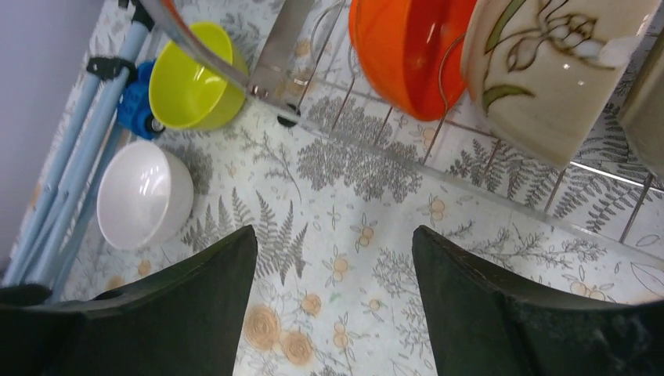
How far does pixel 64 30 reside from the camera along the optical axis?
21.05 inches

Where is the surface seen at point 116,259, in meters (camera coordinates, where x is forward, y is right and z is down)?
(0.410, -0.267, 0.083)

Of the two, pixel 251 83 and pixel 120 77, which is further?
pixel 120 77

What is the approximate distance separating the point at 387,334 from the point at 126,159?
1.045 ft

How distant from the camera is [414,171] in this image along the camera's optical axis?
0.910ft

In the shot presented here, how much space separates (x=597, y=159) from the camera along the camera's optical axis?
0.744ft

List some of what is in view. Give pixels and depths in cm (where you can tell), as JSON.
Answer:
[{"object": "orange bowl", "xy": [408, 54]}, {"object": "beige bowl", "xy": [548, 70], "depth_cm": 13.0}]

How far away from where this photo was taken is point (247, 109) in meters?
0.36

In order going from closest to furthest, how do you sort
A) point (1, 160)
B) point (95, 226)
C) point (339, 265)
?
point (339, 265), point (95, 226), point (1, 160)

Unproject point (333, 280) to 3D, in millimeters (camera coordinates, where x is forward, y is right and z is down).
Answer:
(290, -1, 76)

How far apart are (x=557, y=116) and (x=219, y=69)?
0.694ft

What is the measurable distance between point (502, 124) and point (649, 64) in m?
0.06

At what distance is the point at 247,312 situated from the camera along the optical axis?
0.32m

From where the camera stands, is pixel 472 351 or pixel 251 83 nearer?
pixel 472 351

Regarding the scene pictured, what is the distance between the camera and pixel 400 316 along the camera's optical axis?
262mm

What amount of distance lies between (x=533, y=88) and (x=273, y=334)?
27.6cm

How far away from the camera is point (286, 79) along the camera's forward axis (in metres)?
0.35

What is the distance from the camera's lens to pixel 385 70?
18.1 centimetres
